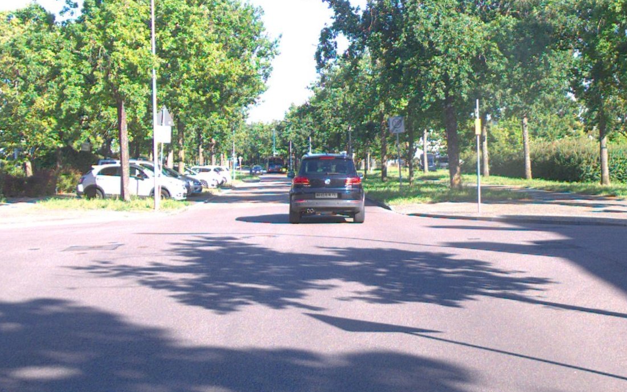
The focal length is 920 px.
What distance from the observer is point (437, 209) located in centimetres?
2784

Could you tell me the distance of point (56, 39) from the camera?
105 feet

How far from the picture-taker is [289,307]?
9309 millimetres

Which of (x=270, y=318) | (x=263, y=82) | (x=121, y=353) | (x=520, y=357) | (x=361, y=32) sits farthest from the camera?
(x=263, y=82)

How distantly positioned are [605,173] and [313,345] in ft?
111

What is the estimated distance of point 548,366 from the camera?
652cm

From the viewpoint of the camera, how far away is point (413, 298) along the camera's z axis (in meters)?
9.70

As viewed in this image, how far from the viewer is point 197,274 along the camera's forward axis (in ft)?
40.4

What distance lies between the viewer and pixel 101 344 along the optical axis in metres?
7.92

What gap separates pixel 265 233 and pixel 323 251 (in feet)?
14.4

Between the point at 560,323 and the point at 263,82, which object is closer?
the point at 560,323

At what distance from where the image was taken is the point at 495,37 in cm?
3077

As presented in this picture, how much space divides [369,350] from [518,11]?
92.7ft

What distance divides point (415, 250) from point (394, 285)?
3.96m

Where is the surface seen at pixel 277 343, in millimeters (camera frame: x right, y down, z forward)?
(-285, 1131, 7531)

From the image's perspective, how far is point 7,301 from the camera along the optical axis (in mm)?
10809

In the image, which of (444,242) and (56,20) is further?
(56,20)

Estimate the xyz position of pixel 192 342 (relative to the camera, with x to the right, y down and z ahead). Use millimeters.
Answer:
(-1001, 1157, 7772)

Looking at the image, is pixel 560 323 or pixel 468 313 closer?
pixel 560 323

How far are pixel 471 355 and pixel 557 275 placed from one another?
4.73m

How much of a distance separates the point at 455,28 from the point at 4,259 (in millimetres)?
18439

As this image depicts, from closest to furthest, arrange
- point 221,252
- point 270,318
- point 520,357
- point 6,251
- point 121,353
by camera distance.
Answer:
point 520,357 < point 121,353 < point 270,318 < point 221,252 < point 6,251

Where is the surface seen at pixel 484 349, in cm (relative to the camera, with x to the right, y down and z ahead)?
(134, 114, 717)
